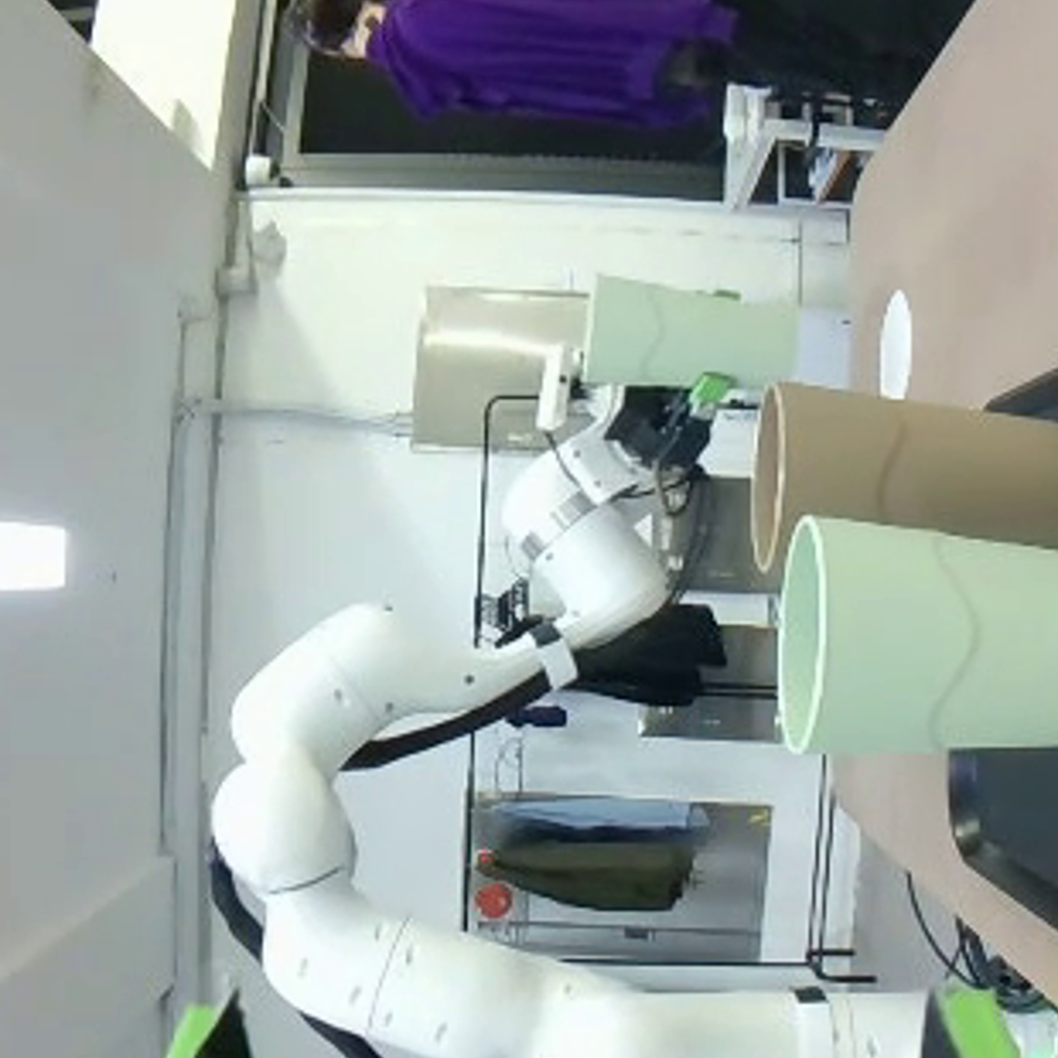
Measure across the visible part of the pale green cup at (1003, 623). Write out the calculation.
Physical size ≈ 7.1 cm
Endpoints: (1003, 544), (1003, 745)
Size in the image = 745 − 544 = 201 px
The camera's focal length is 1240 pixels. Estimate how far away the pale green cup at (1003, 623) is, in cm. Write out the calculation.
Depth = focal length × physical size ÷ size in the image = 1240 × 7.1 ÷ 201 = 43.8 cm
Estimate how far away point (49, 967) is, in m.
3.29
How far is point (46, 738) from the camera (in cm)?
330.0
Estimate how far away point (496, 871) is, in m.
4.04
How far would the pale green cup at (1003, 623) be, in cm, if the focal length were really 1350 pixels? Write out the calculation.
Depth = focal length × physical size ÷ size in the image = 1350 × 7.1 ÷ 201 = 47.7 cm
